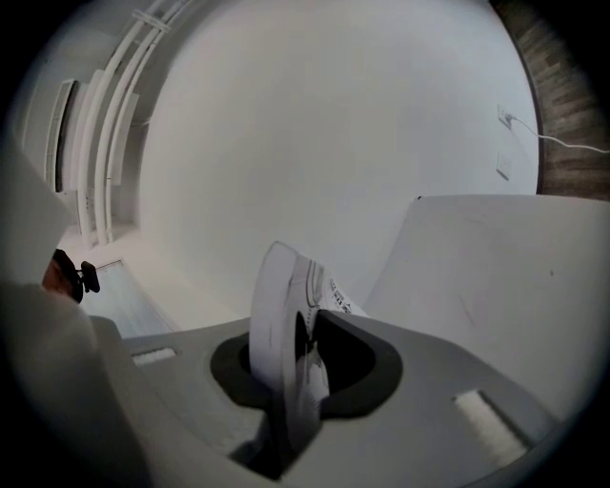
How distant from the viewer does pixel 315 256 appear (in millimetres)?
457

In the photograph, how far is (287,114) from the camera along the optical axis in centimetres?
34.4

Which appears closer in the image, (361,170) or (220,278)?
(361,170)

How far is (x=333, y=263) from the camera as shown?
447mm

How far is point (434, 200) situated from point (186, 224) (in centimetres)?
94.9

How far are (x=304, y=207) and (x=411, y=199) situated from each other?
29.9cm

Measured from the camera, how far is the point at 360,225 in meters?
0.389

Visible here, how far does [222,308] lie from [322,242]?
2.215 feet

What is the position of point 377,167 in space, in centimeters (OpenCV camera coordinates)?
(18.7, -19.4, 33.3)

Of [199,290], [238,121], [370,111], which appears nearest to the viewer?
[370,111]

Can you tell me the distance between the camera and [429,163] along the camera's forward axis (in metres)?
0.288

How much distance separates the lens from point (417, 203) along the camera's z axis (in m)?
0.324

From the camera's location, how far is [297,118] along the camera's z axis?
0.342 metres

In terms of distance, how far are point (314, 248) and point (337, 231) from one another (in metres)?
0.092

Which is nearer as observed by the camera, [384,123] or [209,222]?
[384,123]

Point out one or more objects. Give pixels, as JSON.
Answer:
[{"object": "table", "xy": [496, 276]}, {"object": "white book", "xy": [275, 315]}]

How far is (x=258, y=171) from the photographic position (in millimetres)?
414

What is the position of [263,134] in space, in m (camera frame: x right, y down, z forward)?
(-0.133, -0.328, 0.377)
